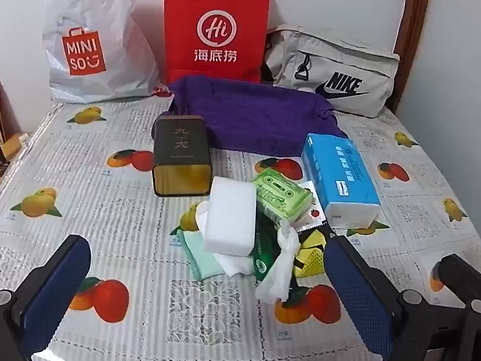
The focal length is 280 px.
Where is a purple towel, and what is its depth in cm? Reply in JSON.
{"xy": [266, 120], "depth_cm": 56.7}
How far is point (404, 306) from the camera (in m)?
0.06
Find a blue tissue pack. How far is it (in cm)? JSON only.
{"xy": [334, 165], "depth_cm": 38.5}
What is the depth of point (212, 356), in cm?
23.1
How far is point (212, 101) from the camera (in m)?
0.60
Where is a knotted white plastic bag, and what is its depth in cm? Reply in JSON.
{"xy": [274, 288], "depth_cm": 26.8}
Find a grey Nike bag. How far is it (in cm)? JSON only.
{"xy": [349, 75], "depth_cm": 58.3}
